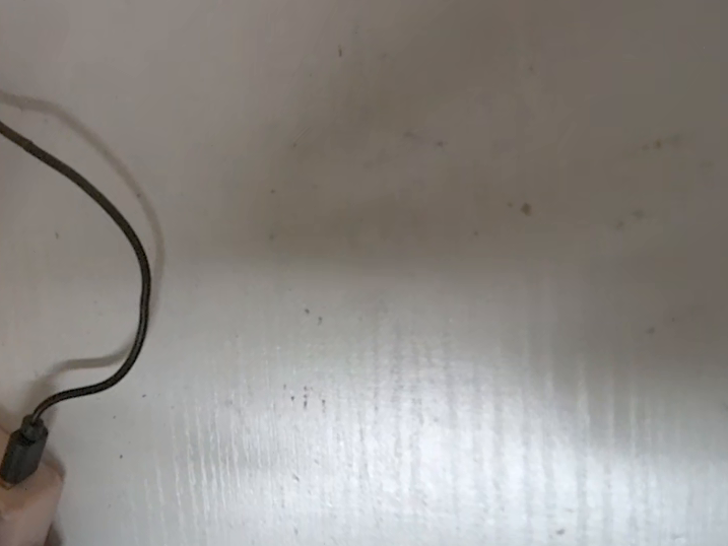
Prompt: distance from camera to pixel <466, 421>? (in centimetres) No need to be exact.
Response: 16 cm.

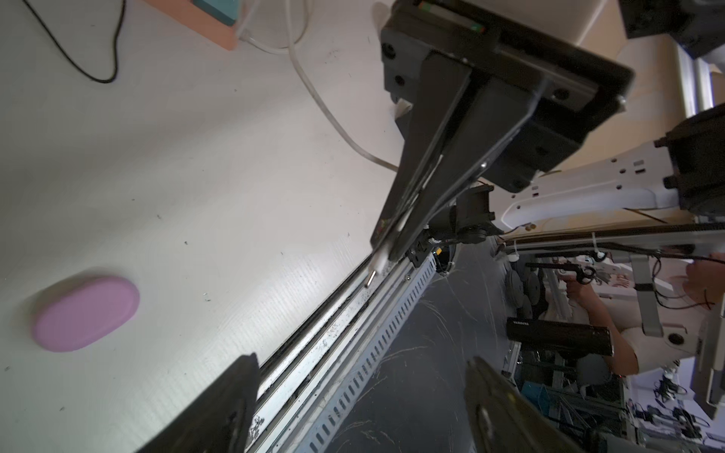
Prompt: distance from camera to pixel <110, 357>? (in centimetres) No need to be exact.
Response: 21 cm.

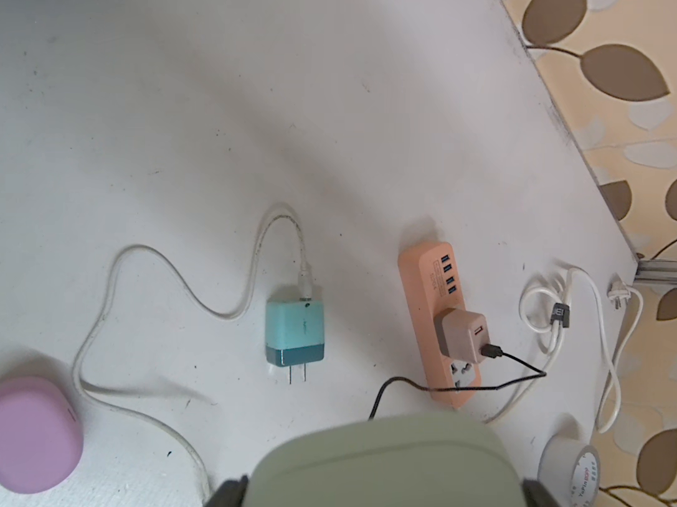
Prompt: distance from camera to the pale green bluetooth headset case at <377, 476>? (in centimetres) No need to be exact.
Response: 8 cm.

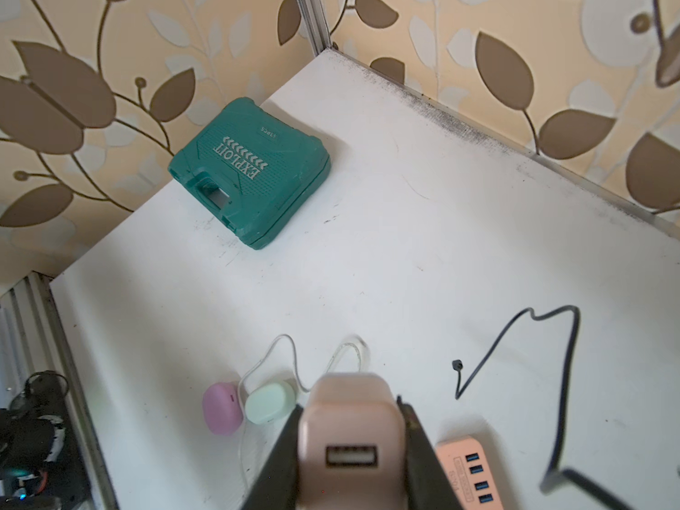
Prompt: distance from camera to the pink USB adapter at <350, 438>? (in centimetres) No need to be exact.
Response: 7 cm.

